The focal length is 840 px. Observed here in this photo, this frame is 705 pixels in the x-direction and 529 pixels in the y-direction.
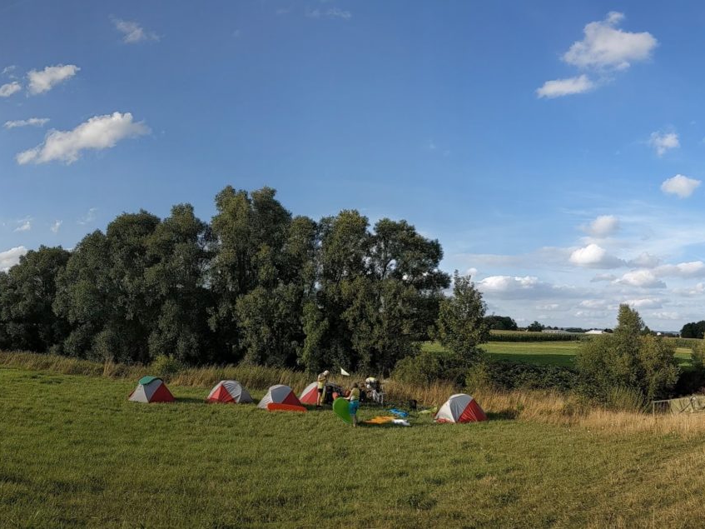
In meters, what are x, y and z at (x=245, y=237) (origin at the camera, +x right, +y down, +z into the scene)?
(-5.55, -1.38, 42.61)

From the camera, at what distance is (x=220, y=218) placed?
143 feet

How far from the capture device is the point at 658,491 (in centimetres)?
1160

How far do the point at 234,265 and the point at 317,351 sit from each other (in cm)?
724

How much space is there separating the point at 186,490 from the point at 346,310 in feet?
87.0

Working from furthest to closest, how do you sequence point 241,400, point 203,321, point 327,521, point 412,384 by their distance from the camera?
point 203,321
point 412,384
point 241,400
point 327,521

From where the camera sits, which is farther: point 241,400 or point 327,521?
point 241,400

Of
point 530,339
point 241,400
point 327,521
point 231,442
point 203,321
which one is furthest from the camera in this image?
point 530,339

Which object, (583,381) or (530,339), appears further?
(530,339)

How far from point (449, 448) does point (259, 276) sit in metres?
24.6

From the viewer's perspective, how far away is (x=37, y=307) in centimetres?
5211

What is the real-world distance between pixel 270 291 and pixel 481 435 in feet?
72.2

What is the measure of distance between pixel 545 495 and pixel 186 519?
520 cm

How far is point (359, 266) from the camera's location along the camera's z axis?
39556 millimetres

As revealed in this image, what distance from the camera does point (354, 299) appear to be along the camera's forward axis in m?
38.3

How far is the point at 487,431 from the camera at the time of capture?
69.5ft

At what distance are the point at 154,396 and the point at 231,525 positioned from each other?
1606 centimetres

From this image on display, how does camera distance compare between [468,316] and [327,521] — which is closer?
[327,521]

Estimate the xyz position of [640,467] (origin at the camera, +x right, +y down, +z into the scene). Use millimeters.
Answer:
(4737, 3349, 13941)

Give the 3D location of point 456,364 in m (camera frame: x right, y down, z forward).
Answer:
(4.46, 4.31, 36.33)

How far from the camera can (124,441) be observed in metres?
16.1

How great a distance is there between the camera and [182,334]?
1700 inches

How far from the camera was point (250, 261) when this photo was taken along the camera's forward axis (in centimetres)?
4240
